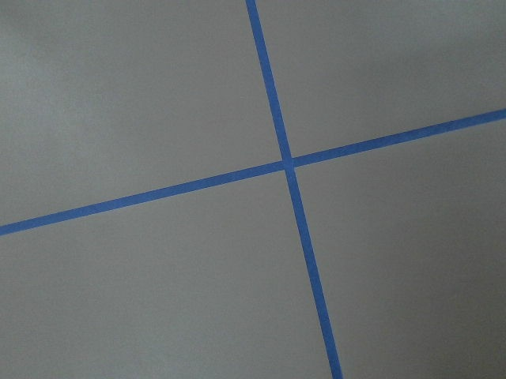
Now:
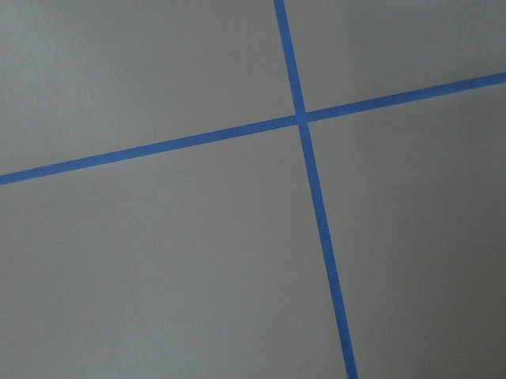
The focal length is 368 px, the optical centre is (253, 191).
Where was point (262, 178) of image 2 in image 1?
[252, 222]
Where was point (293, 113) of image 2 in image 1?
[280, 159]
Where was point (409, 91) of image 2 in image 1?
[389, 135]
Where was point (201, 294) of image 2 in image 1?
[197, 335]
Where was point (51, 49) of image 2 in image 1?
[50, 104]
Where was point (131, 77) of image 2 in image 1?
[126, 129]
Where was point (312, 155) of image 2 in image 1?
[300, 199]
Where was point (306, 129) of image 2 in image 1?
[292, 173]
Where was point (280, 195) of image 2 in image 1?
[270, 237]
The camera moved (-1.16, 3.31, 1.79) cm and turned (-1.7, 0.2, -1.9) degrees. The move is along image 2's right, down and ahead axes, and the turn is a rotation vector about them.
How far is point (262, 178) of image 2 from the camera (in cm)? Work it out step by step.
Same point in image 1: (252, 222)
Lens distortion: small
Without the rotation = (252, 222) rotated by (1.7, -0.2, 1.9) degrees = (250, 211)
Shift in y = 211 - 178 = 33 px
Pixels from centre = 211 - 191 = 20 px
Depth = (focal length * move down - pixels from centre * move ahead) / shift = (368 * 3.31 - 20 * 1.79) / 33 = (1218.08 - 35.8) / 33 = 1182.28 / 33 = 35.8 cm
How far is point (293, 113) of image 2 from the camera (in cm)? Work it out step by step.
Same point in image 1: (280, 159)
Lens distortion: small
Without the rotation = (280, 159) rotated by (1.7, -0.2, 1.9) degrees = (280, 149)
Shift in y = 149 - 113 = 36 px
Pixels from centre = 149 - 191 = -42 px
Depth = (focal length * move down - pixels from centre * move ahead) / shift = (368 * 3.31 - (-42) * 1.79) / 36 = (1218.08 - (-75.18)) / 36 = 1293.26 / 36 = 35.9 cm
